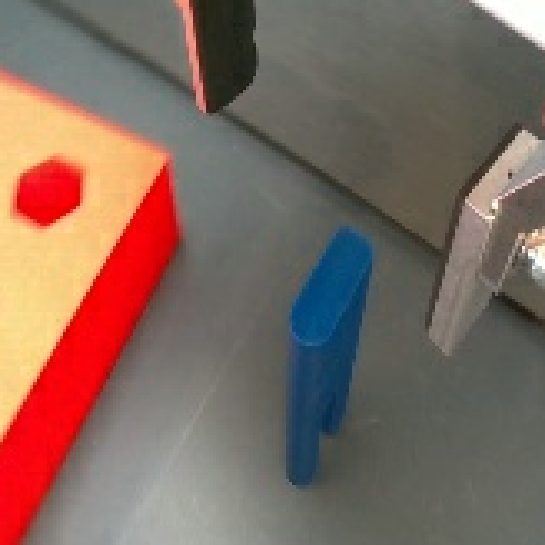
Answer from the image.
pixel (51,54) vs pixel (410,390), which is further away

pixel (51,54)

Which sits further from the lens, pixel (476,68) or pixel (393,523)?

pixel (476,68)

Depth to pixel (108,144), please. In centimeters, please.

27.4cm

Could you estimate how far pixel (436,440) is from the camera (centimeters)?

25.3cm

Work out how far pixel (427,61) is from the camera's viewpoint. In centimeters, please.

28.9cm

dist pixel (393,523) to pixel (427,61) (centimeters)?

18.8cm

